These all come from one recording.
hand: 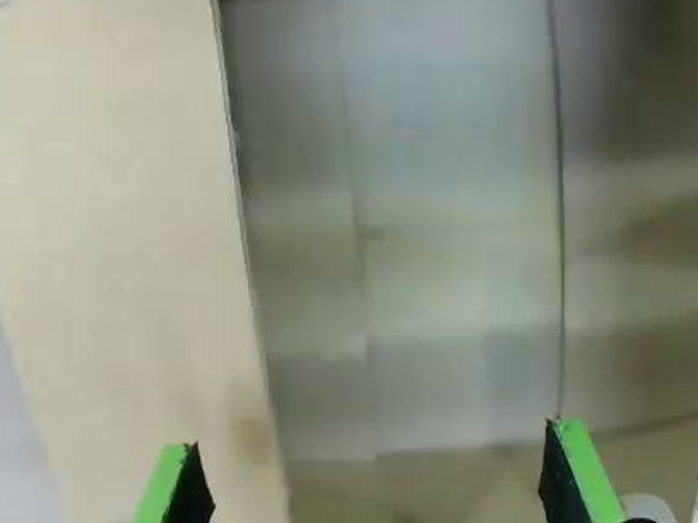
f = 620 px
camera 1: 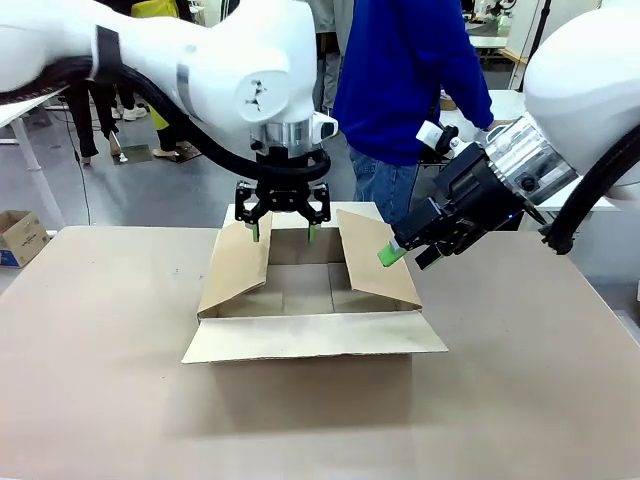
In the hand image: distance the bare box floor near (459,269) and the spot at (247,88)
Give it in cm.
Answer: 13.3 centimetres.
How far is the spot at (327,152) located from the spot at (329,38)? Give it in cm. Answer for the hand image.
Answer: 5.3 centimetres.
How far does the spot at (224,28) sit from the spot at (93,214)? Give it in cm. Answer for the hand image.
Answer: 13.0 centimetres.
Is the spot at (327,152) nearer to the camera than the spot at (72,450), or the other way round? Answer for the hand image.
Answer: The spot at (72,450).
